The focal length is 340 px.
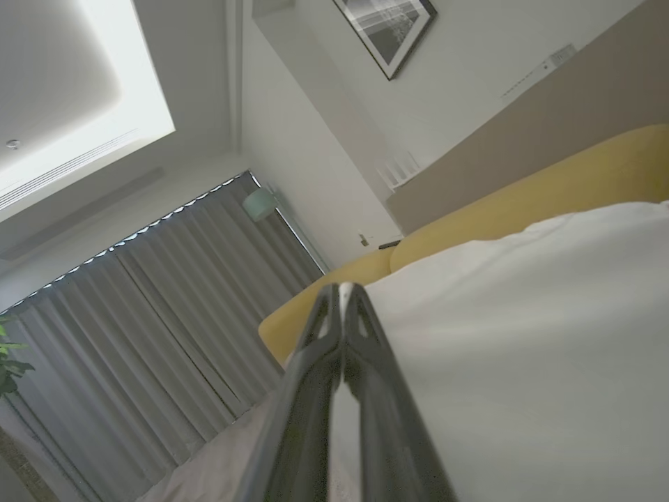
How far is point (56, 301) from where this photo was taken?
10.063 ft

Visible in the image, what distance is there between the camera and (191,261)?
3.44 m

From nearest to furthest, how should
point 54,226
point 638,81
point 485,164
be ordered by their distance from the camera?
1. point 638,81
2. point 485,164
3. point 54,226

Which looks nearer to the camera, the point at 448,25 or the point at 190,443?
the point at 448,25

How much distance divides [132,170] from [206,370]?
195.4 cm

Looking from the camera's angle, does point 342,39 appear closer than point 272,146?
Yes

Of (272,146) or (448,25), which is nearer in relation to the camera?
(448,25)

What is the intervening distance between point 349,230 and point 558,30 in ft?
5.36

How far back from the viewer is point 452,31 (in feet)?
4.43

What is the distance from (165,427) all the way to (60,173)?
232.6 centimetres

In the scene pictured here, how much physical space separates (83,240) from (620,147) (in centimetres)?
386.6

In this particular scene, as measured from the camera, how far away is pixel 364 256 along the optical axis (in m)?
2.03

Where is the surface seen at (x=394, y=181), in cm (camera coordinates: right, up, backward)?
(33.5, 38.5, -190.0)

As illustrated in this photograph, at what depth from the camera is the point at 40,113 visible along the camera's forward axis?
207.3 centimetres

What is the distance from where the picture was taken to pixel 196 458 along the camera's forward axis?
114.42 inches

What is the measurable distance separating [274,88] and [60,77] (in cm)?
122.0

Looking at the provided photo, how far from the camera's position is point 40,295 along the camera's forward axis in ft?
9.99

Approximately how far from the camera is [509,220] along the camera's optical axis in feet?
2.91

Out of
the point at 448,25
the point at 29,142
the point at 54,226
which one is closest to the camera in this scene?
the point at 448,25

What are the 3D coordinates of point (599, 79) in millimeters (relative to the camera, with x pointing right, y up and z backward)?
(633, 410, -791)

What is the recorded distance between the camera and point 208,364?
328.1 cm

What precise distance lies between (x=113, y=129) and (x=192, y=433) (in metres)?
2.70

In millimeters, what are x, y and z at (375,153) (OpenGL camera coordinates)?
(231, 555, -1946)
